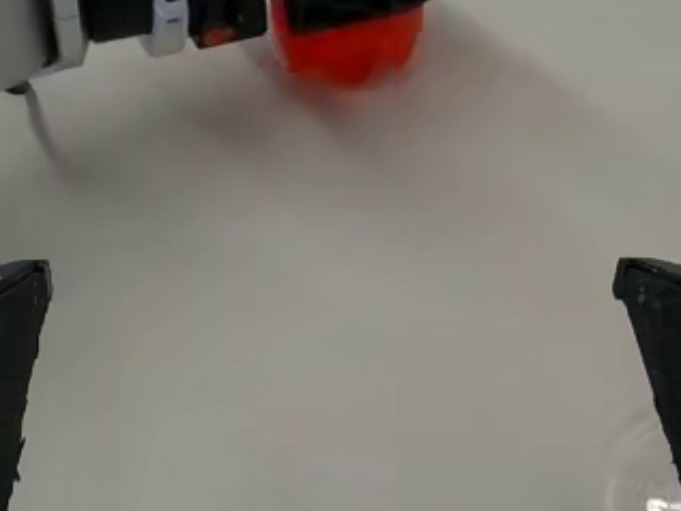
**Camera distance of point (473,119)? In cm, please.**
Roughly 34.3 cm

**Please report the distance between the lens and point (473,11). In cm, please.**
Roughly 38.2 cm

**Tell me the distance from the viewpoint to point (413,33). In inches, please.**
Roughly 13.8 in

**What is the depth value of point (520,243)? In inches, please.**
Roughly 12.0 in

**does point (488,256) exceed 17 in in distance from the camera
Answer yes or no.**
No

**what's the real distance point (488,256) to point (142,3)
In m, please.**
Roughly 0.149 m

